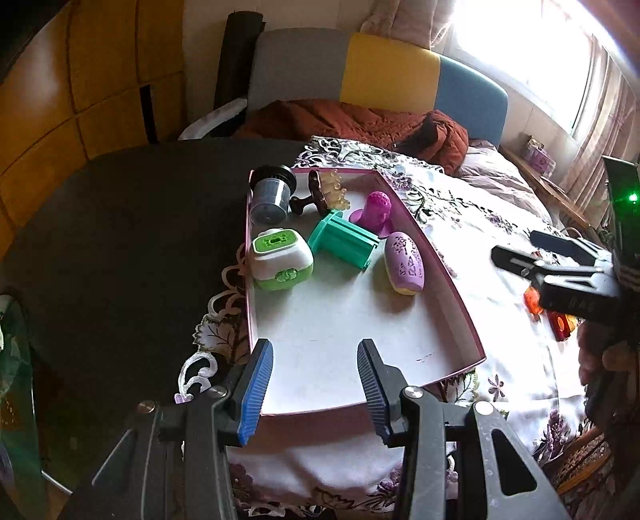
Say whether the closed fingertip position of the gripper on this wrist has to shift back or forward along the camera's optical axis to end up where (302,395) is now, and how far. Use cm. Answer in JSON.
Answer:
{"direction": "forward", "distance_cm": 3.9}

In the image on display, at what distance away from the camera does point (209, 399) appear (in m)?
0.071

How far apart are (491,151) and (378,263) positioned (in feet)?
2.965

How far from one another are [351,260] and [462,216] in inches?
10.15

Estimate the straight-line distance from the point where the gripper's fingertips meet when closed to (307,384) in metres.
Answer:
0.064

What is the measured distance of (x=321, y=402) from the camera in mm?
168

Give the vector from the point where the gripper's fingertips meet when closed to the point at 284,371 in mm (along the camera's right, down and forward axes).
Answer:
(-23, 37, 50)

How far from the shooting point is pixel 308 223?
0.286 metres

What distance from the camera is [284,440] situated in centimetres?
15.0

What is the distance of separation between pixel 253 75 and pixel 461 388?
114.5 cm

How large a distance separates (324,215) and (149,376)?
9.29 inches

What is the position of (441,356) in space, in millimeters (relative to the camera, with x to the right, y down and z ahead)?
(116, 71, 196)

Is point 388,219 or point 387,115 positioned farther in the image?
point 387,115

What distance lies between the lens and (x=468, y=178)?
589 millimetres

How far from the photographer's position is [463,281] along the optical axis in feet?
0.853

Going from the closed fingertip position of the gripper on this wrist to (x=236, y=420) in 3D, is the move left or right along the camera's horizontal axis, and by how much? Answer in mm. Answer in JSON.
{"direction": "left", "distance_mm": 25}

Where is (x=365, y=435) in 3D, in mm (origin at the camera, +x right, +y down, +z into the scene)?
(38, 118, 156)

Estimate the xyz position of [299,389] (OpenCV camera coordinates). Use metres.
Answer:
(-0.012, 0.083, 0.172)

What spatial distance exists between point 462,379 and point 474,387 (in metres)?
0.016

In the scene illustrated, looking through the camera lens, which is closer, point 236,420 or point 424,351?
point 236,420

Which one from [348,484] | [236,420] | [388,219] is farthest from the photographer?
[388,219]

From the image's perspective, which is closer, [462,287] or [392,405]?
[392,405]

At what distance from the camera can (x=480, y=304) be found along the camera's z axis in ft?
0.797

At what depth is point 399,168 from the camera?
1.399 ft

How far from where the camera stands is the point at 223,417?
0.226 feet

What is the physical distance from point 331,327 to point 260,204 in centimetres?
14.5

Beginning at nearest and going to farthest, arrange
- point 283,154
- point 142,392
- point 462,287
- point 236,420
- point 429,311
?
point 236,420, point 142,392, point 429,311, point 462,287, point 283,154
